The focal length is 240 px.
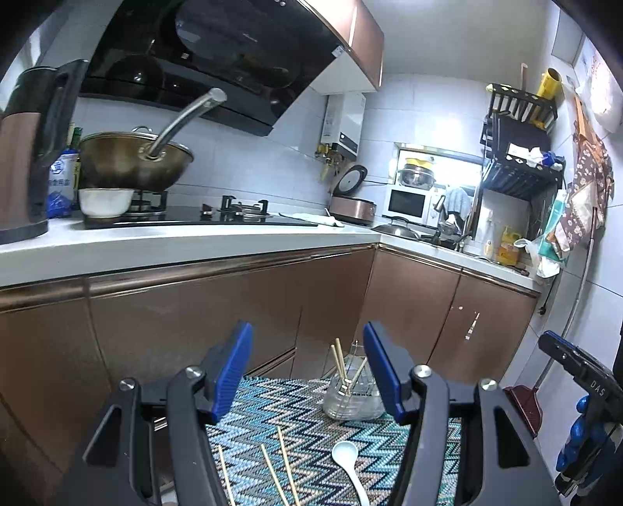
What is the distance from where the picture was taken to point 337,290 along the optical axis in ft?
2.98

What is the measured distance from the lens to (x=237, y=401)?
0.44 metres

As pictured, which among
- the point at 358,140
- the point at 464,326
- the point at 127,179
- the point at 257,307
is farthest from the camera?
the point at 358,140

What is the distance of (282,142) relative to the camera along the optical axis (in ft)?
3.95

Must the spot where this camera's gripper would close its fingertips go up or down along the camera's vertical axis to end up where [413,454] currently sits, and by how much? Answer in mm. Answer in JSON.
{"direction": "down", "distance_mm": 19}

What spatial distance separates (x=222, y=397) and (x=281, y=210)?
135.2cm

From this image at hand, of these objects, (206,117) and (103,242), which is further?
(206,117)

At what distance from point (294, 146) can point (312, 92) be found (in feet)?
1.38

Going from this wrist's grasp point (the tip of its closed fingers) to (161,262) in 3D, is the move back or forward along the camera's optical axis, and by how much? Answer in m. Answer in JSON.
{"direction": "forward", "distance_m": 0.185}

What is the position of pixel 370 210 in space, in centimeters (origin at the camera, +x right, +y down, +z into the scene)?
(41.8, -34.7, 154.3)

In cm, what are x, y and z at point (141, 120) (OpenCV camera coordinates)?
(-60.4, -51.3, 58.9)

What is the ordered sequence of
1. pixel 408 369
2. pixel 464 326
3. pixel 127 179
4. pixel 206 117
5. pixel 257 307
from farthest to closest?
pixel 464 326 > pixel 206 117 > pixel 257 307 > pixel 127 179 > pixel 408 369

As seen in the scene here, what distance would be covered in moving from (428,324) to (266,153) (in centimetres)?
120.1

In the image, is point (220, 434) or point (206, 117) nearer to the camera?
point (220, 434)

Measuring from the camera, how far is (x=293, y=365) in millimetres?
793

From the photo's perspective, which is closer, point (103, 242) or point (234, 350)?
point (234, 350)

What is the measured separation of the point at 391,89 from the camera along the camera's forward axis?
1491 mm

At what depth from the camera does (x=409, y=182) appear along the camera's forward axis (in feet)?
5.03

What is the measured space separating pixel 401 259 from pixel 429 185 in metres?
0.77

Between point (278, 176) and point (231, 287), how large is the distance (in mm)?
965

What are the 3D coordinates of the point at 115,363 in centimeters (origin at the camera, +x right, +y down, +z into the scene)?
(-32.2, 16.8, 27.3)

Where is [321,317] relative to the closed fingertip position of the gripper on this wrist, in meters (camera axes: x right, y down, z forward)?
(0.046, 0.165, 0.729)

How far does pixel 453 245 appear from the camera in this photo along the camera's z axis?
1.26 meters

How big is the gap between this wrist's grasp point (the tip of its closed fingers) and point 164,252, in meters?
0.29

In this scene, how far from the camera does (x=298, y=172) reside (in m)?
1.39

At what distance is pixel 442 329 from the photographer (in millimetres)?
1020

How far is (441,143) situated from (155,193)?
175.6 cm
